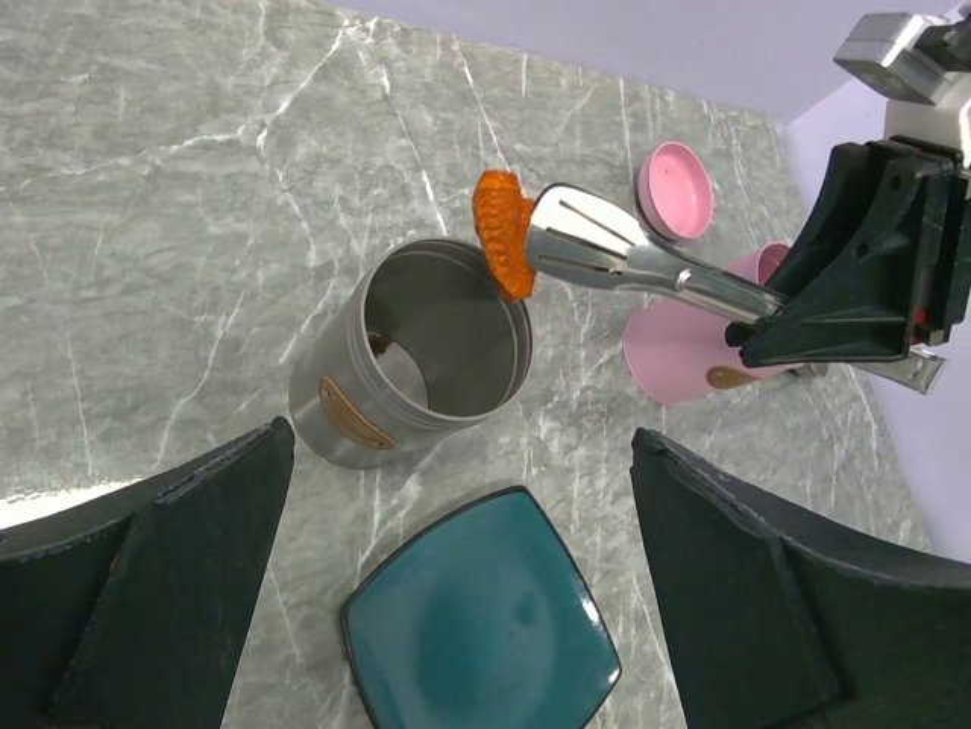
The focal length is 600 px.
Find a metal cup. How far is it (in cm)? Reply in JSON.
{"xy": [427, 350], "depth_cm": 43.8}
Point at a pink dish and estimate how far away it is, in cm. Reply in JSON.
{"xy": [675, 198], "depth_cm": 70.2}
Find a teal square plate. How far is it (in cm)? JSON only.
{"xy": [477, 631], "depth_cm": 41.9}
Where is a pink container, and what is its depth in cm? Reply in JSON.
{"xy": [678, 356], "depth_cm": 54.4}
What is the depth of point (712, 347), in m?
0.514
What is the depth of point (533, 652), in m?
0.435
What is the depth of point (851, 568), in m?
0.065
